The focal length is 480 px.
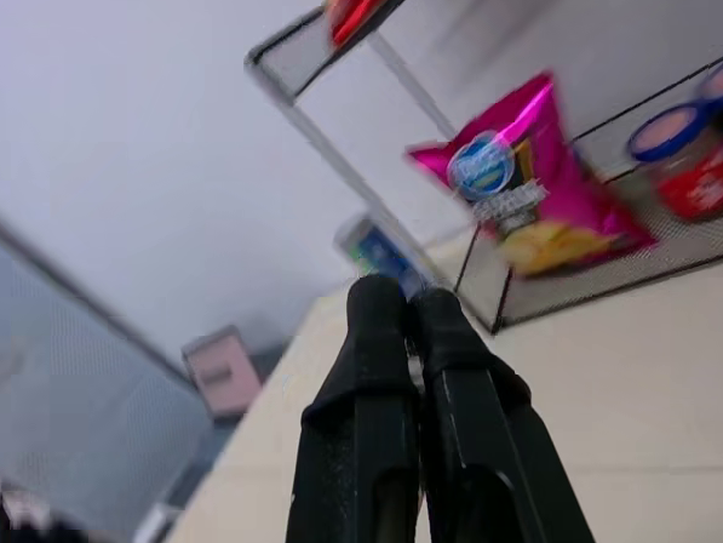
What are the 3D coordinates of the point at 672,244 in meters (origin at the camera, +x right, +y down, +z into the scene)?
(0.259, -0.023, 0.398)

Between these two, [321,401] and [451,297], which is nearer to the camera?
[321,401]

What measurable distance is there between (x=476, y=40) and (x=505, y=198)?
0.231 meters

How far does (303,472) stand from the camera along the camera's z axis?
0.060m

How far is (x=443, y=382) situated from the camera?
67mm

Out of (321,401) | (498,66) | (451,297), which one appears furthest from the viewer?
(498,66)

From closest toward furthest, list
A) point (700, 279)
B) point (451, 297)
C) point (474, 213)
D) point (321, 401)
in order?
point (321, 401) → point (451, 297) → point (700, 279) → point (474, 213)

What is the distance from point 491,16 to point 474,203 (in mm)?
232

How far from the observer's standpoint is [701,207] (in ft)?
1.251

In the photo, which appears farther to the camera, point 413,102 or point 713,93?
point 413,102

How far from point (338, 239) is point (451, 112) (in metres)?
0.209

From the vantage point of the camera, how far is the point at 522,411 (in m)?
0.069

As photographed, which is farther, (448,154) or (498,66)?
(498,66)

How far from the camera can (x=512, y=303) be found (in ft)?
1.626

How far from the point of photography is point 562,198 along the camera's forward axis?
1.277 ft

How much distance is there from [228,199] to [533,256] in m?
0.603

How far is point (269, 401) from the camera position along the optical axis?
756 mm

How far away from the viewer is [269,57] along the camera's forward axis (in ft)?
1.218

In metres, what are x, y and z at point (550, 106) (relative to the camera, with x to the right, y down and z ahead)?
(0.142, -0.125, 0.362)

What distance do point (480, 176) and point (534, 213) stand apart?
56 mm

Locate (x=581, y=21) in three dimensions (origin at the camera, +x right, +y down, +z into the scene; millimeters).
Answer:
(221, -251, 481)

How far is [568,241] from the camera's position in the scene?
41.9cm
